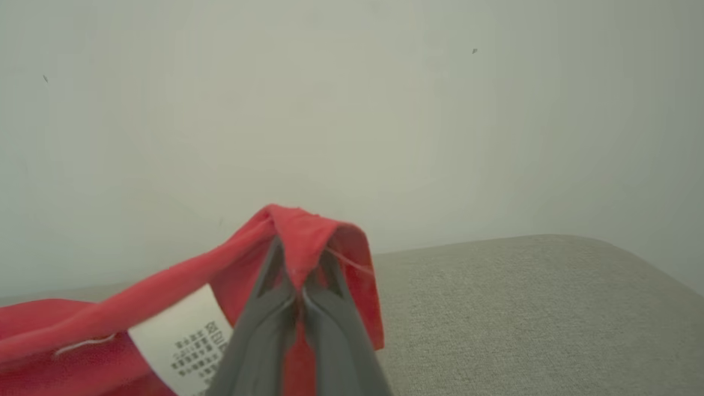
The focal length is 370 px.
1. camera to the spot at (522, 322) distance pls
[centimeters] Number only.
29.3
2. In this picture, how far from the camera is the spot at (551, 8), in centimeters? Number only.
48.0
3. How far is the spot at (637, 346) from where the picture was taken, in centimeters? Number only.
26.5
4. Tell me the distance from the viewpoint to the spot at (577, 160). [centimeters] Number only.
56.8
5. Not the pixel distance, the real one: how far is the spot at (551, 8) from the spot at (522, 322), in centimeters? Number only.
39.1
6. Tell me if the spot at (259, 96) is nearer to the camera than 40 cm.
no
